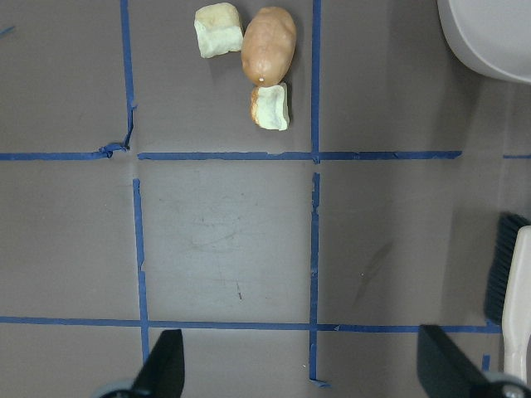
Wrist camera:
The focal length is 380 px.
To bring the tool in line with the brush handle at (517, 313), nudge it right.
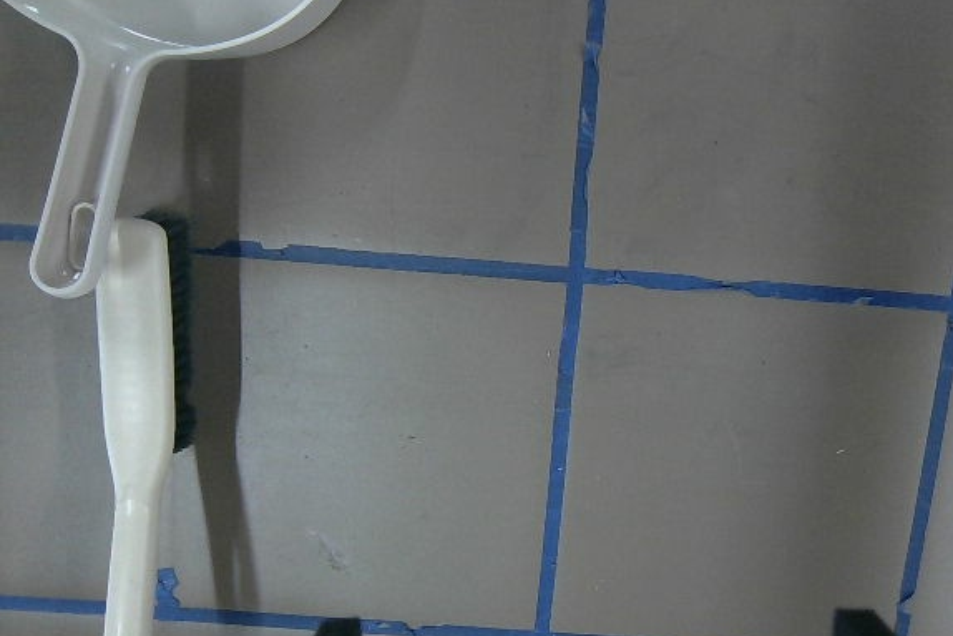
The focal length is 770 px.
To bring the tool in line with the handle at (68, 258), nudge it left.
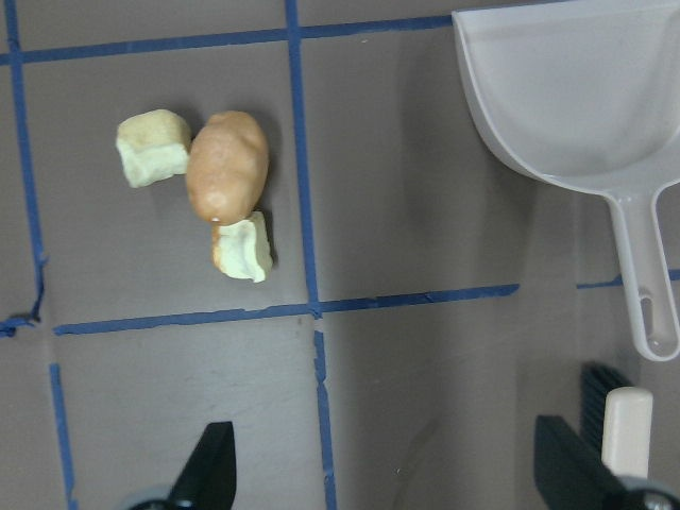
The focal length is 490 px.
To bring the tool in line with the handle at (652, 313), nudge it right.
